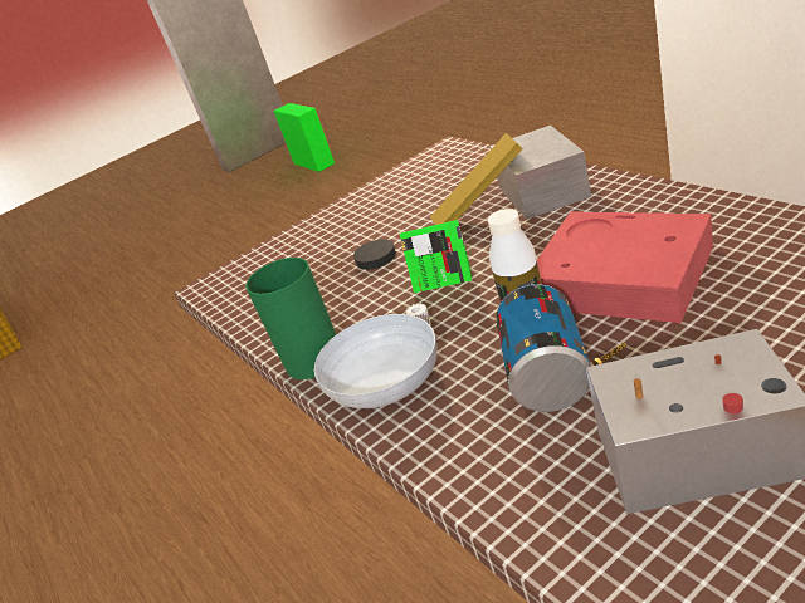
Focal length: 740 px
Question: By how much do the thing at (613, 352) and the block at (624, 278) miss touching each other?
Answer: 0.046 m

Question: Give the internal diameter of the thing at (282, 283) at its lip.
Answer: 0.067 m

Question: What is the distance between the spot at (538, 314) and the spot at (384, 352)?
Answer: 0.202 m

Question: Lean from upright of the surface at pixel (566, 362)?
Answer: 0°

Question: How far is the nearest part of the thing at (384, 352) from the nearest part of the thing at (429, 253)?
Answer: 0.100 m

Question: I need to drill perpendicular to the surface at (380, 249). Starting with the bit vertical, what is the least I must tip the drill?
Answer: 1°

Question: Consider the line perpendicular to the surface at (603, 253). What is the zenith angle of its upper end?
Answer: 0°

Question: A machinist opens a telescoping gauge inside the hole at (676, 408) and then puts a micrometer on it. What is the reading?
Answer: 0.010 m

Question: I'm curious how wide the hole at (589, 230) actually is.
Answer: 0.051 m

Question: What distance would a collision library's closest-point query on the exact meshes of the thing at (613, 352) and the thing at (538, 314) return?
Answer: 0.016 m

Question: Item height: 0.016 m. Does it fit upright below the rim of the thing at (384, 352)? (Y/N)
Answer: Y

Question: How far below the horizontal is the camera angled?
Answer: 31°

